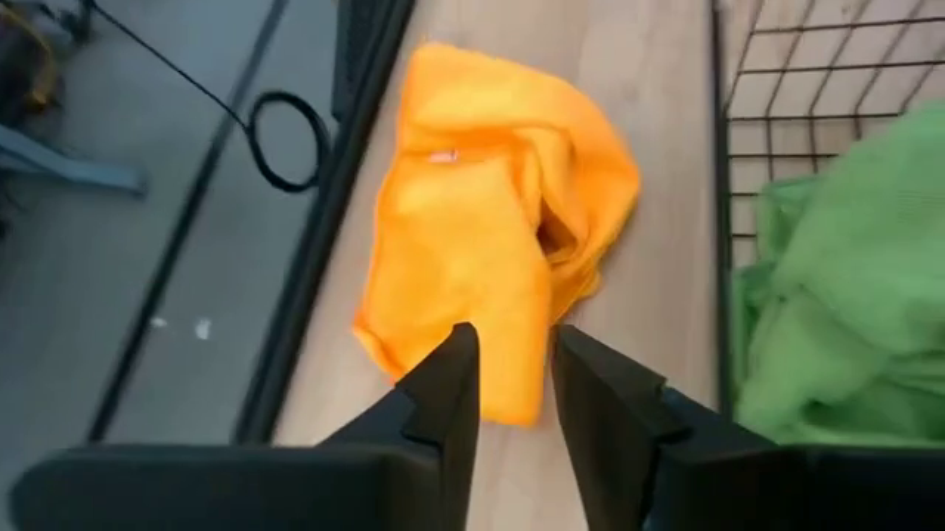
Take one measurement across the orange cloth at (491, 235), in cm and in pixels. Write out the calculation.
Real size ≈ 16.1 cm
Edges: (382, 186), (597, 282)
Size in the image = √((597 − 382)² + (282 − 186)²) = 235 px
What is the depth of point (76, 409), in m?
1.467
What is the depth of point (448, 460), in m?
0.064
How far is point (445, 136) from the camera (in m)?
0.347
